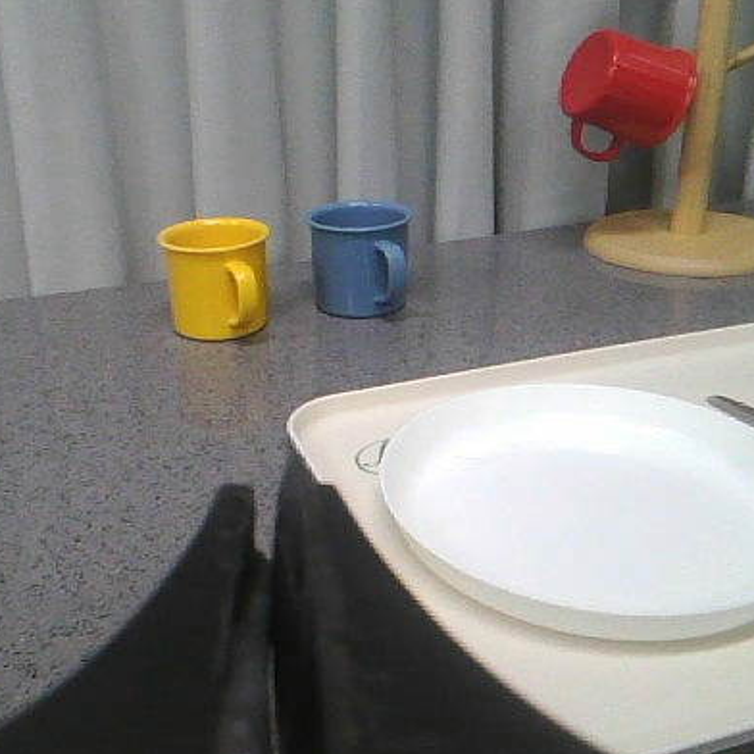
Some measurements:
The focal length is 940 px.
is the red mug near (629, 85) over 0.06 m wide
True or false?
true

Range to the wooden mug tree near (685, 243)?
29.4 in

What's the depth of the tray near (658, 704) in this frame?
12.4 in

